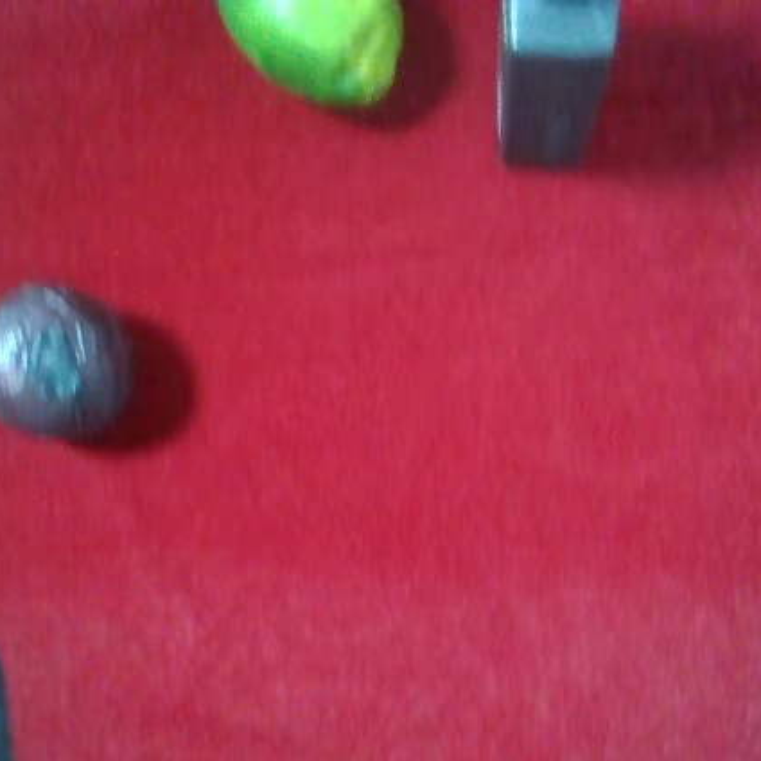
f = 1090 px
the green fruit horizontal side vs hand: left
distance from camera to the green fruit: 40.3 centimeters
Cam view up-or-down from the gripper's centerline for the green fruit: up
